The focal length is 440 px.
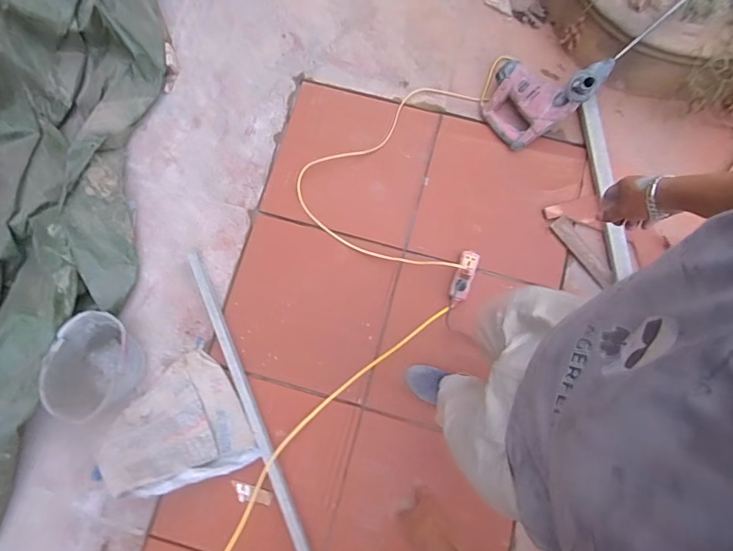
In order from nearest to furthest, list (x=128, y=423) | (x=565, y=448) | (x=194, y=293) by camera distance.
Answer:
(x=565, y=448), (x=128, y=423), (x=194, y=293)

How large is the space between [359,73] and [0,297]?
1410mm

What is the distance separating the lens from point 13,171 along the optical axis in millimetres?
1425

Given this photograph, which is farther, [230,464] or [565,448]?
[230,464]

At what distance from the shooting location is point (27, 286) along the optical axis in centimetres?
126.4

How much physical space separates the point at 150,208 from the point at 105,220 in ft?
0.52

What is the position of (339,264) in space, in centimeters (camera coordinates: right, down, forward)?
(-8.7, -3.6, 144.7)

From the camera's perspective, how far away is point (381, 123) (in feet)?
5.12

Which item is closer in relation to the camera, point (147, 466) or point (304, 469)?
point (147, 466)

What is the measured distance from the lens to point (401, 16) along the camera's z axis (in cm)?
166.7

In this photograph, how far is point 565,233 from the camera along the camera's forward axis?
4.879 feet

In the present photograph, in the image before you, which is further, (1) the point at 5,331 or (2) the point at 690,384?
(1) the point at 5,331

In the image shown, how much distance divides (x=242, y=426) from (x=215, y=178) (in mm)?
823

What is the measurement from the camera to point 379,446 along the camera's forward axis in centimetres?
135.6

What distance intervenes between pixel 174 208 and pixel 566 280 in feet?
4.40

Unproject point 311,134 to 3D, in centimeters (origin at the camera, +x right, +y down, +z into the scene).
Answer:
(-19.2, -49.5, 155.0)

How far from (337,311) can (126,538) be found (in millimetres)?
913

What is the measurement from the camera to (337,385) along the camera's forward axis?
4.522 ft

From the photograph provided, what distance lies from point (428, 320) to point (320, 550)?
2.446 ft

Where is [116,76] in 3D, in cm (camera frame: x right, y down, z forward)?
(-84.6, -67.2, 149.7)

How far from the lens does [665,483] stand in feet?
0.69

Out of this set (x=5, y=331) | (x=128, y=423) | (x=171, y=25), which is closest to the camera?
(x=5, y=331)

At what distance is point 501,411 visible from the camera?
60.6 cm
